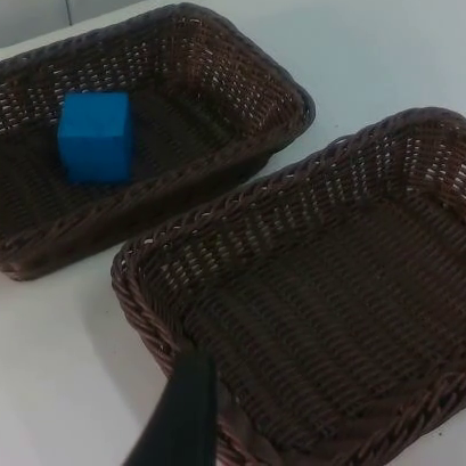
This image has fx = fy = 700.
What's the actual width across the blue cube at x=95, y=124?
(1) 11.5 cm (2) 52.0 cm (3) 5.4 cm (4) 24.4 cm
(3) 5.4 cm
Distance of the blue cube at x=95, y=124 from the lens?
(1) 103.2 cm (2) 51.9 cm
(2) 51.9 cm
